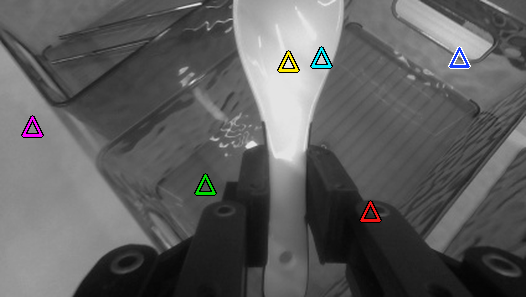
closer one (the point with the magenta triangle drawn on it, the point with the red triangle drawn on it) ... the point with the red triangle drawn on it
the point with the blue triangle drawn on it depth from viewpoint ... 22 cm
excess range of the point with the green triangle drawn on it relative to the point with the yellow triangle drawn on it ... 13 cm
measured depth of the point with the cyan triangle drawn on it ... 9 cm
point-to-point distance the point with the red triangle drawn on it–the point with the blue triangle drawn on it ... 23 cm
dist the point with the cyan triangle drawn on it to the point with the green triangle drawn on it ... 16 cm
